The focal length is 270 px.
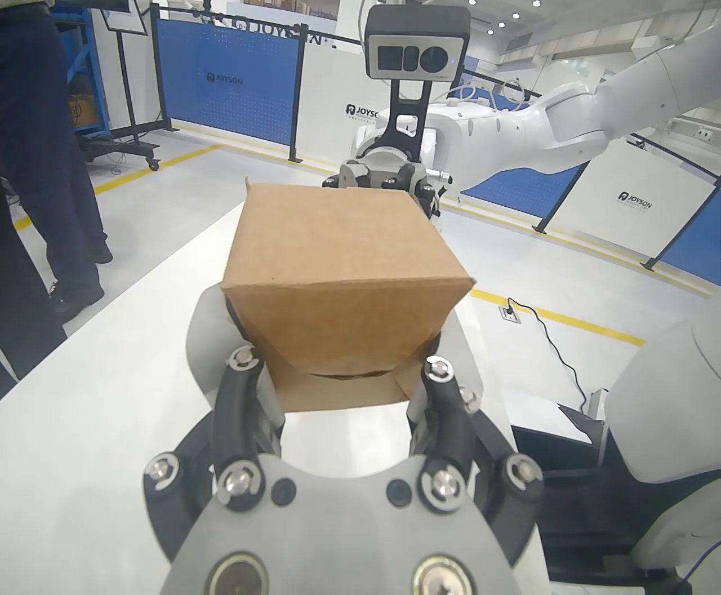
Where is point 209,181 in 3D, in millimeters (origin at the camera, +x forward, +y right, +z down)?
(2185, -1117, -1003)

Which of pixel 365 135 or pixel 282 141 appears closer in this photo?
pixel 365 135

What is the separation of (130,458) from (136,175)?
8.436 feet

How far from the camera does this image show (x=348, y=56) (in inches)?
91.52

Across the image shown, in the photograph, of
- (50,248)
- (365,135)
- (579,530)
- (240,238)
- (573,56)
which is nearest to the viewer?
(240,238)

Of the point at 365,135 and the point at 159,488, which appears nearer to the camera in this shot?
the point at 159,488

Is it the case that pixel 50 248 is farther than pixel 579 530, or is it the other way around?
pixel 50 248

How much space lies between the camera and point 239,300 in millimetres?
80

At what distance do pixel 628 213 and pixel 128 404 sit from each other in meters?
4.25

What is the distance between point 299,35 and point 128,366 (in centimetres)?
315.2

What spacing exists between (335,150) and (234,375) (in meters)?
3.27

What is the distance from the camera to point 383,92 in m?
2.45

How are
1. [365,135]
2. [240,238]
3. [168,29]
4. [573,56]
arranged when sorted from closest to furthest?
[240,238] → [365,135] → [168,29] → [573,56]

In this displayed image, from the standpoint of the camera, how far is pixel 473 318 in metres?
0.56

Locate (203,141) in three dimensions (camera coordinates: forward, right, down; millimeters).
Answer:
(2919, -1578, -1801)

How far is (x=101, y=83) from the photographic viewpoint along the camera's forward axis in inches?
75.01

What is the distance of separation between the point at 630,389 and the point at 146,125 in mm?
3994

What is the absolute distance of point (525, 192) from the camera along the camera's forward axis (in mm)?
2825

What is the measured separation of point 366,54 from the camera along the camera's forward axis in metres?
0.17

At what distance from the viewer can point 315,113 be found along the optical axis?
8.791 ft

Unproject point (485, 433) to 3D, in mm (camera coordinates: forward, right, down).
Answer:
(81, 43, 40)

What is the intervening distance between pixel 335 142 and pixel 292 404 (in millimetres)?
3227

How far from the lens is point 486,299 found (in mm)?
1761
